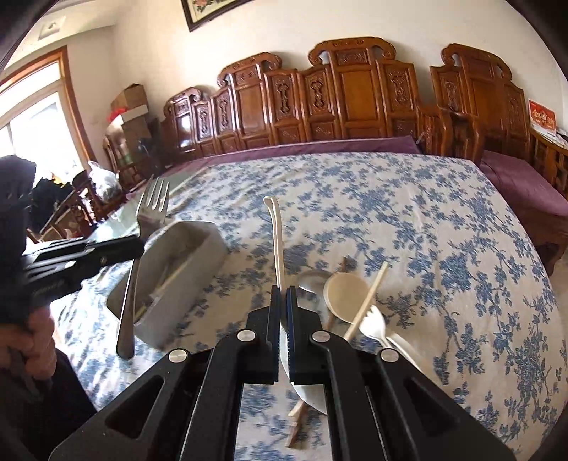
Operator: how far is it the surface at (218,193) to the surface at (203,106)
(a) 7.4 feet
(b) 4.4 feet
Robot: b
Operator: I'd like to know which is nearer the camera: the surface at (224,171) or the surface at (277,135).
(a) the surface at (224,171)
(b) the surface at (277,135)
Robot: a
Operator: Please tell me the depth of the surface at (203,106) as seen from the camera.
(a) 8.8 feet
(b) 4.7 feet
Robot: b
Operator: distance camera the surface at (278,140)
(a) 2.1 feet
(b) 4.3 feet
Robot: b
